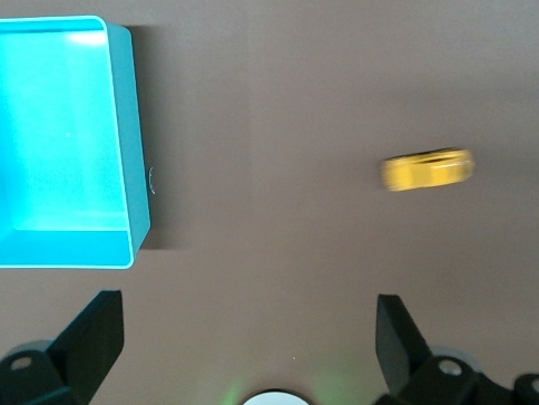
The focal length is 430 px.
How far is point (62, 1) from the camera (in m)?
0.59
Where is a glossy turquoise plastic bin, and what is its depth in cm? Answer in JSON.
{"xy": [30, 99], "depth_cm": 62.4}
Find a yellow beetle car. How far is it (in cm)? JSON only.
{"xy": [443, 166], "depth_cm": 59.2}
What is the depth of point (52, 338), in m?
0.72
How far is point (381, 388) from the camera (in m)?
0.72
